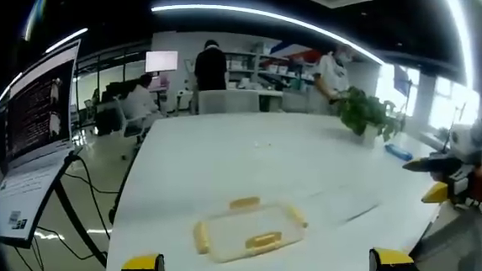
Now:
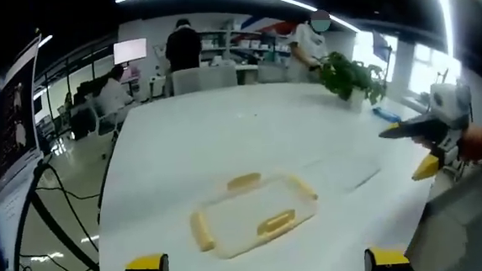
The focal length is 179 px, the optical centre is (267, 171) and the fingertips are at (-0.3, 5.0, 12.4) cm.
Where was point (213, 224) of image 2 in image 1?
[213, 234]
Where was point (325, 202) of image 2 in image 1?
[314, 231]
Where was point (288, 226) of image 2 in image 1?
[274, 246]
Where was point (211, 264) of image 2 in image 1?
[205, 266]
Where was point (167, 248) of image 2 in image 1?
[167, 248]
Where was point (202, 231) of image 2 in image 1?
[202, 239]
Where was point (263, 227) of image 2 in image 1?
[251, 242]
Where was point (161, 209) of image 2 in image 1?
[170, 216]
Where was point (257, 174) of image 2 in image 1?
[257, 199]
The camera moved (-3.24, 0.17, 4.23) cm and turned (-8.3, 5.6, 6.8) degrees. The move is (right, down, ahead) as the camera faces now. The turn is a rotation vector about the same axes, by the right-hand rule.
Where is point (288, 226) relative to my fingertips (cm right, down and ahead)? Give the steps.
Same point in image 1: (274, 246)
Lens distortion: small
Corrected for the turn = (274, 246) rotated by (8.3, -5.6, -6.8) degrees = (264, 217)
Parallax in x = 264 - 288 = -24 px
Pixels from centre = 264 - 267 = -3 px
Depth = (focal length · move right - pixels from centre · move ahead) / parallax = (179 · (-3.24) - (-3) · 4.23) / (-24) = (-579.96 - (-12.69)) / (-24) = -567.27 / (-24) = 23.6 cm
Right of the camera ≈ 3.0 cm
Down from the camera ≈ 7.6 cm
From the fingertips = (right, down, depth) - fingertips = (3.0, 7.6, 23.6) - (-0.3, 5.0, 12.4) = (3.3, 2.6, 11.2) cm
Between the fingers? no
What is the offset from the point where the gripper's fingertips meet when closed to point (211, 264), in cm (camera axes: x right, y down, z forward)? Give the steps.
Same point in image 1: (205, 266)
Lens distortion: too large to triangulate
Depth ≈ 19.7 cm
Right of the camera ≈ -7.1 cm
Down from the camera ≈ 11.8 cm
From the fingertips = (right, down, depth) - fingertips = (-7.1, 11.8, 19.7) - (-0.3, 5.0, 12.4) = (-6.8, 6.8, 7.3) cm
Between the fingers? no
